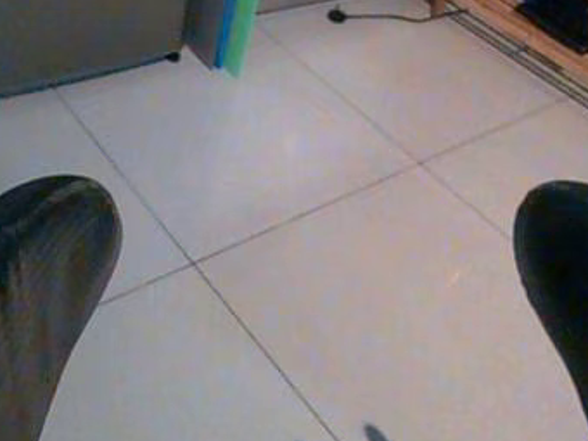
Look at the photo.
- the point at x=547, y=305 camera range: 0.10 m
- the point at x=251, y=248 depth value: 1.06 m
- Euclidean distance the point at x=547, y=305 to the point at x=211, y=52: 1.27 m
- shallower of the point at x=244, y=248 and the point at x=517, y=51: the point at x=244, y=248
